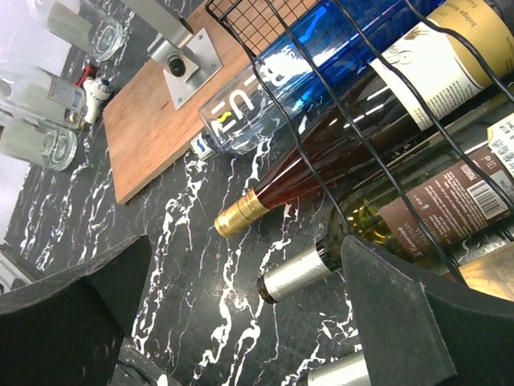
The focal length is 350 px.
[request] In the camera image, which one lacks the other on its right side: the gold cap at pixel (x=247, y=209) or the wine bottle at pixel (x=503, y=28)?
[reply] the wine bottle
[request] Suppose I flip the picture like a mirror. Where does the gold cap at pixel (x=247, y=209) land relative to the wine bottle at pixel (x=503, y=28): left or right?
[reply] right
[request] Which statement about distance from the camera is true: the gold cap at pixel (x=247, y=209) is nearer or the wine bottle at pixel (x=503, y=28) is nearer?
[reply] the wine bottle is nearer
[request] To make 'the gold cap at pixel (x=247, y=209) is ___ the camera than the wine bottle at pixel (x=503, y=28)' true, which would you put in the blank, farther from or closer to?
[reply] farther from
